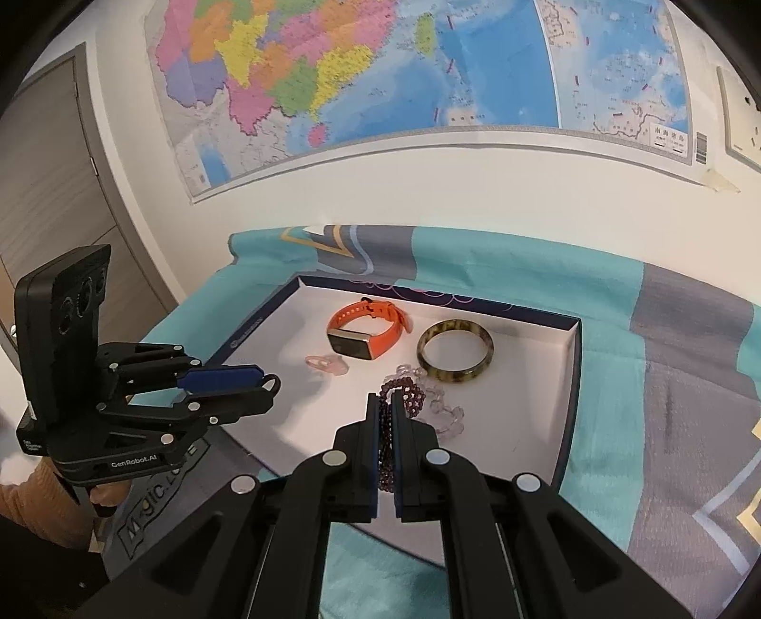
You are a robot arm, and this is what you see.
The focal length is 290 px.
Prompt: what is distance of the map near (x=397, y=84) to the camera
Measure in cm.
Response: 21.5 cm.

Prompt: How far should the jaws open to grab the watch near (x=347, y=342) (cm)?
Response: 6.7 cm.

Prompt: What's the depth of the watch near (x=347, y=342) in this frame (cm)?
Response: 23.9 cm.

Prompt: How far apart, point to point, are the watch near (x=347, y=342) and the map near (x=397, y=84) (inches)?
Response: 10.2 in.

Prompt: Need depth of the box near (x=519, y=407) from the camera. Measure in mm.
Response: 180 mm.

